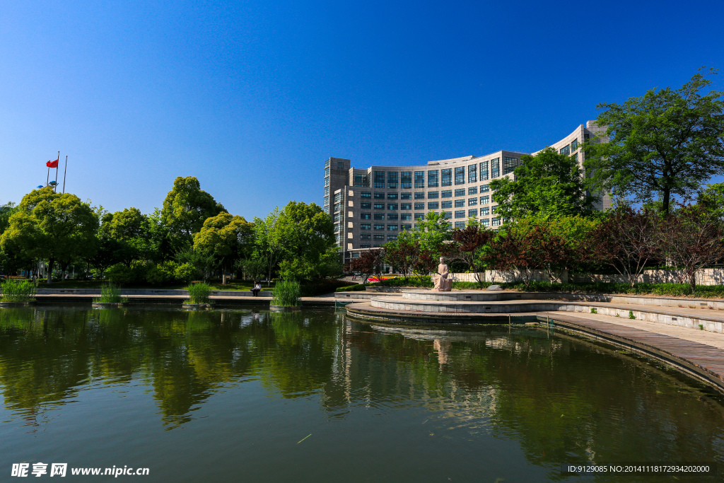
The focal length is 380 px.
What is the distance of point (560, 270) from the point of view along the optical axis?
28453 millimetres

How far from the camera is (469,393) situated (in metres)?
7.27

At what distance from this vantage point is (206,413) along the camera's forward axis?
621 cm

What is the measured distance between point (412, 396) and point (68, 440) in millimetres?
5302

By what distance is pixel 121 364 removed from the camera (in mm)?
9438

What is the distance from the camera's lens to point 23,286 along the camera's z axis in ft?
78.3

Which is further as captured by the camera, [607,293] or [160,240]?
[160,240]

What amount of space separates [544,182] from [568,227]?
12.9 m

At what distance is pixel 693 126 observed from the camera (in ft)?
103

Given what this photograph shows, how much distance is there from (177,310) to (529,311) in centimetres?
2004

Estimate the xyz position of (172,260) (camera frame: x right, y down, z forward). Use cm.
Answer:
(-2288, 231, 4638)

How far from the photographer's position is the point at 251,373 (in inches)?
345

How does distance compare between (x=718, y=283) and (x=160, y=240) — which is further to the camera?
(x=160, y=240)

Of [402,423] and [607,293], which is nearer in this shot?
[402,423]

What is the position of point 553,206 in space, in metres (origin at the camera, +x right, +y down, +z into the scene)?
(17.96, -3.25, 36.00)

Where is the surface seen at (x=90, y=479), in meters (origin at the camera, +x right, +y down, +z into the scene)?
(-3.05, 2.67, 4.30)

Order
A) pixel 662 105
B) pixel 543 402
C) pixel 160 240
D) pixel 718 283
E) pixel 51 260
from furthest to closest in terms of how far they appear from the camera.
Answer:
pixel 160 240
pixel 51 260
pixel 662 105
pixel 718 283
pixel 543 402

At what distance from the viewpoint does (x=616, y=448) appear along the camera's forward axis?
4977 millimetres

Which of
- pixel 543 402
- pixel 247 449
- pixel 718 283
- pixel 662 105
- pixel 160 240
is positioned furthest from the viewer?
pixel 160 240

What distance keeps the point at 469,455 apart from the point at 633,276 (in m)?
27.4

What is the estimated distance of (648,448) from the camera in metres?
4.98

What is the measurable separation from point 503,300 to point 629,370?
45.6 ft

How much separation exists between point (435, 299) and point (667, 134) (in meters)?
26.8
